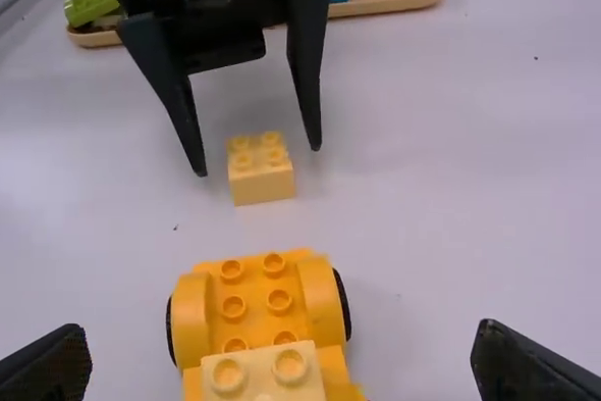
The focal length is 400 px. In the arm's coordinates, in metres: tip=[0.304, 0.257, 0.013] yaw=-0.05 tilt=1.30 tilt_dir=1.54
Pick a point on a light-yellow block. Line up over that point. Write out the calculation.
Light-yellow block: pixel (266, 387)
Where the gripper would land: (283, 371)
Gap right in the picture ≈ -0.004 m
Gap up in the picture ≈ -0.004 m
Picture right, in the arm's axes = (cos(yaw), sin(yaw)) = (cos(-0.05), sin(-0.05)) = (0.999, -0.050)
Picture up, in the arm's axes = (-sin(yaw), cos(yaw)) = (0.050, 0.999)
Move = gap right × picture right + gap up × picture up = -0.004 × (0.999, -0.050) + (-0.004) × (0.050, 0.999) = (-0.004, -0.004) m
New position = tip + move = (0.304, 0.257) + (-0.004, -0.004) = (0.300, 0.253) m
Length of the move = √((-0.004)² + (-0.004)²) = 0.006 m
Lined up before the move (within 0.02 m)? 0.006 < 0.02, so yes
